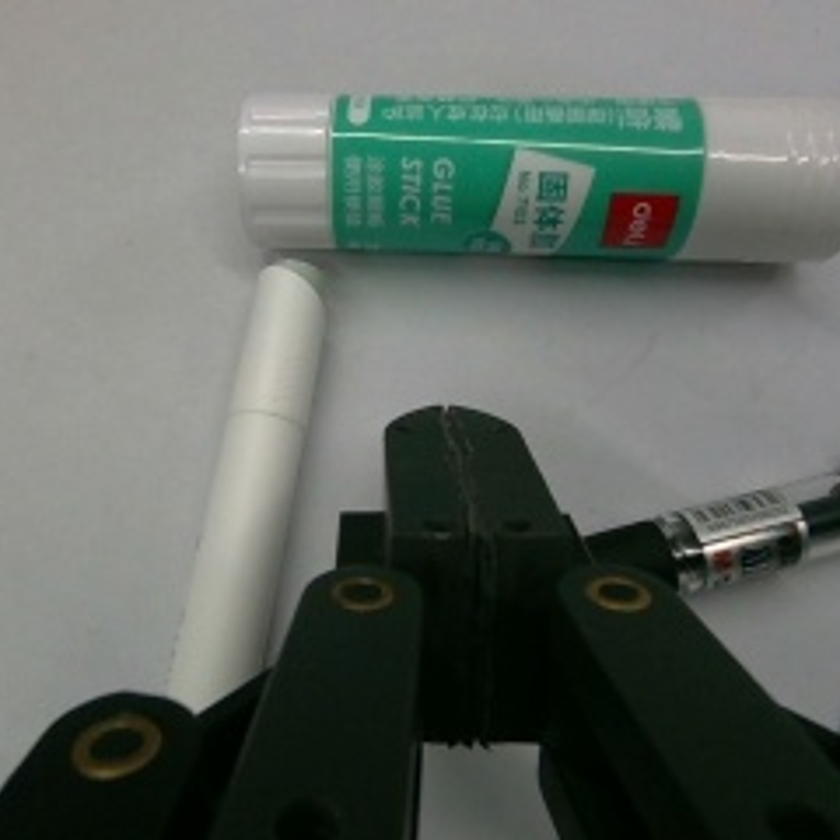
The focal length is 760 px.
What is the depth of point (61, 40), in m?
0.160
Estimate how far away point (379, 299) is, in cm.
13.4
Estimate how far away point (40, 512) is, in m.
0.122
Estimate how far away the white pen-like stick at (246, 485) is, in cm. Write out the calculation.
Physical size ≈ 1.2 cm
Edges: (213, 478), (292, 495)
Apparent size = √((292 - 213)² + (495 - 478)²) = 81 px
Depth = focal length × physical size / apparent size = 760 × 1.2 / 81 = 11.3 cm
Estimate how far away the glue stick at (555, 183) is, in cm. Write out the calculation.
Physical size ≈ 2.4 cm
Edges: (555, 252), (556, 98)
Apparent size = √((556 - 555)² + (252 - 98)²) = 154 px
Depth = focal length × physical size / apparent size = 760 × 2.4 / 154 = 11.8 cm
